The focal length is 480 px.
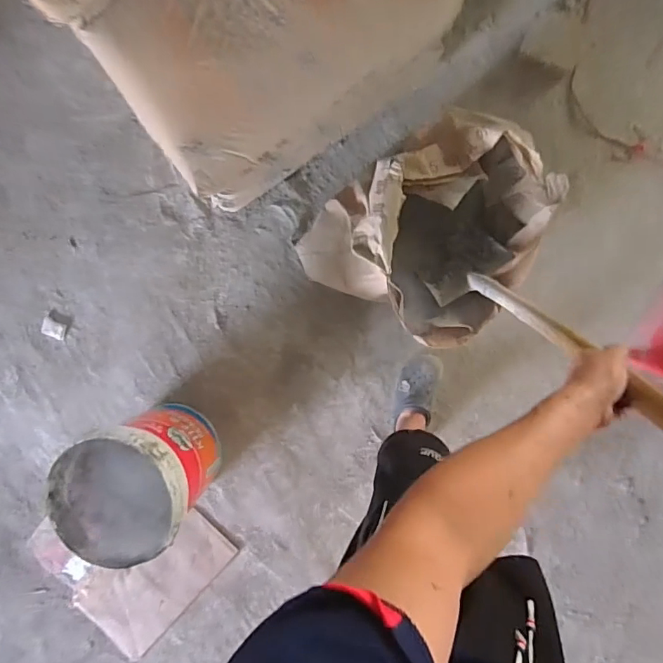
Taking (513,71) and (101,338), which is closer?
(513,71)

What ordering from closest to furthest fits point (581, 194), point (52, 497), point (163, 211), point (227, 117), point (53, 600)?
point (227, 117), point (52, 497), point (581, 194), point (163, 211), point (53, 600)

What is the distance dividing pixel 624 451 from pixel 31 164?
5.925ft

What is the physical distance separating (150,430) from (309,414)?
421 millimetres

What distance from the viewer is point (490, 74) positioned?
117.5cm

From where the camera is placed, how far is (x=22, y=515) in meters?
1.448

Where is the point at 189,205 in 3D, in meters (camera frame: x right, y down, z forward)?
(-0.389, -0.346, 1.316)

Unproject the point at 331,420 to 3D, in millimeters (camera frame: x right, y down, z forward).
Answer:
(1, 247, 1335)

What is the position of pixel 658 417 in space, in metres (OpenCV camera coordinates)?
(0.314, 0.083, 0.461)

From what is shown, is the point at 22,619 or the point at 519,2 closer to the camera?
the point at 519,2

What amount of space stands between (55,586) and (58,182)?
1.217m

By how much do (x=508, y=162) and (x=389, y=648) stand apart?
1017 mm

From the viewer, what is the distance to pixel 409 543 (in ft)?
1.147

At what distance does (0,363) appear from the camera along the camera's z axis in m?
1.417

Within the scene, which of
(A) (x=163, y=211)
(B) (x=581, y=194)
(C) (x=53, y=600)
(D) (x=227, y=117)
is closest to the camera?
(D) (x=227, y=117)

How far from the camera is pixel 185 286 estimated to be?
134.2cm

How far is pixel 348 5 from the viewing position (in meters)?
0.873

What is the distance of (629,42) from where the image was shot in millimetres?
1115

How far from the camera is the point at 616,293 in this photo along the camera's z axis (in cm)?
122.1

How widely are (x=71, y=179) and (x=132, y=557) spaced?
1000 millimetres

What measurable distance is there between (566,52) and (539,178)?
15.60 inches

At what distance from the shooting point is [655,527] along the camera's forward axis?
1.245m

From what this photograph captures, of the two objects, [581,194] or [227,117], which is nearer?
[227,117]
